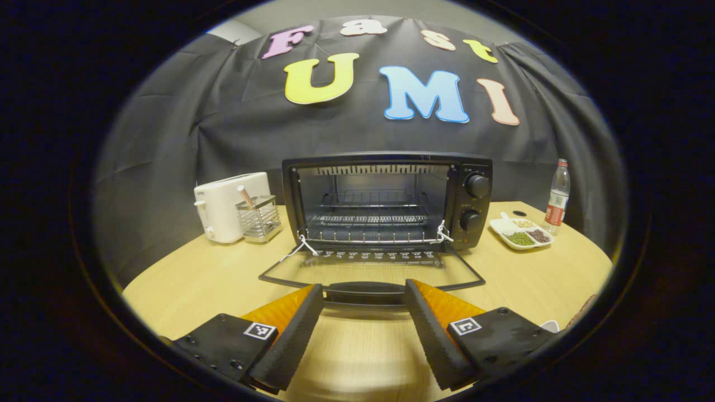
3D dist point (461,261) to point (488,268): 5.9 cm
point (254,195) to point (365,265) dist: 39.0 cm
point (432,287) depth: 12.1 cm
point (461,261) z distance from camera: 27.5 cm
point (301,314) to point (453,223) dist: 27.4 cm
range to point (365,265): 30.0 cm
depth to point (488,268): 23.4 cm
